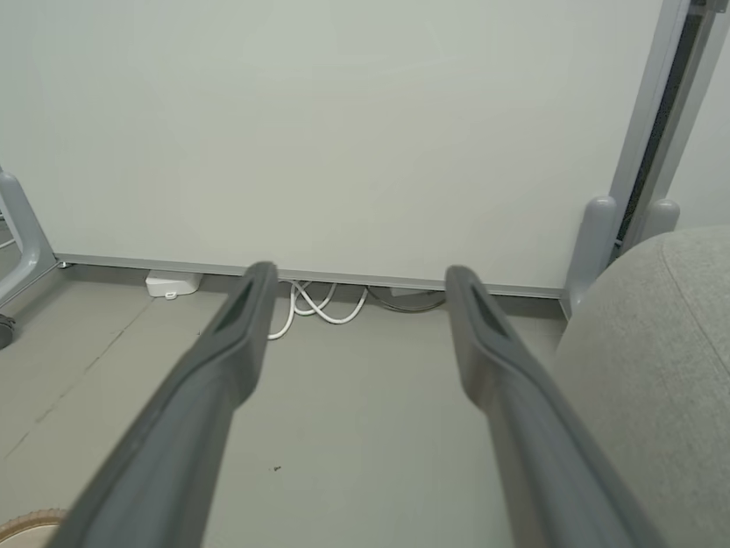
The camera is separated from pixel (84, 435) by 58.4 centimeters.
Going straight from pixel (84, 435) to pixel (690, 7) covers 90.9 centimeters.
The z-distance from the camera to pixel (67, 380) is 66.1 centimeters.
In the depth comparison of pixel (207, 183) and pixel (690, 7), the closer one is pixel (690, 7).
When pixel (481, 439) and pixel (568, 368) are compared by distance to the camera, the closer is pixel (568, 368).
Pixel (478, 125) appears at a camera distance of 55.2 centimeters.
